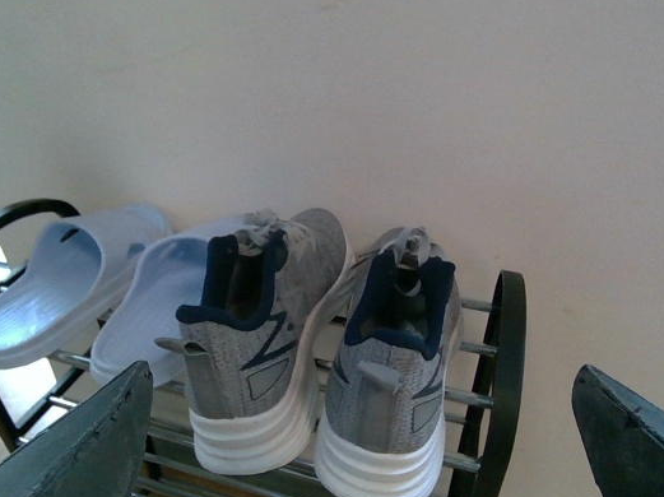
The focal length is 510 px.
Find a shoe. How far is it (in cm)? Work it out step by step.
Position in the image: (381, 430)
Edges: (335, 359), (443, 376)
Apparent span = √((443 − 335)² + (376 − 359)²) = 109 px
Physical span ≈ 6.2 cm
Distance = focal length × physical span ÷ apparent span = 510 × 6.2 ÷ 109 = 29.0 cm
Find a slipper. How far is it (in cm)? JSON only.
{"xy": [61, 283], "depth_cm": 47.0}
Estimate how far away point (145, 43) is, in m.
0.483
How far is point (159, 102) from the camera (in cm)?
51.1
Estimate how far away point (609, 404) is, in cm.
8.7
